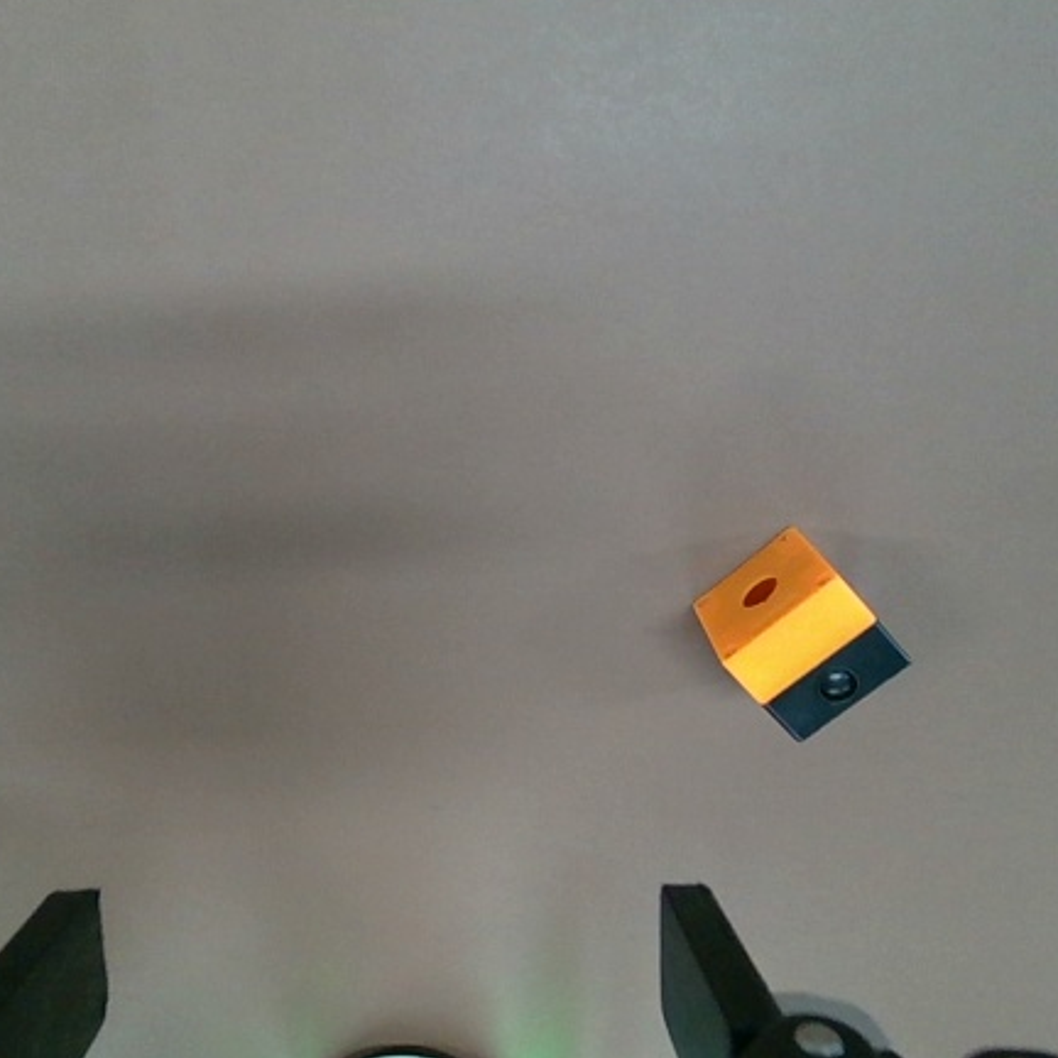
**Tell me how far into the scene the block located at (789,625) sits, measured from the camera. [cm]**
The block located at (789,625) lies at roughly 46.3 centimetres from the camera.

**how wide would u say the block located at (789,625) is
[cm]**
The span of the block located at (789,625) from edge to edge is 7.0 centimetres.

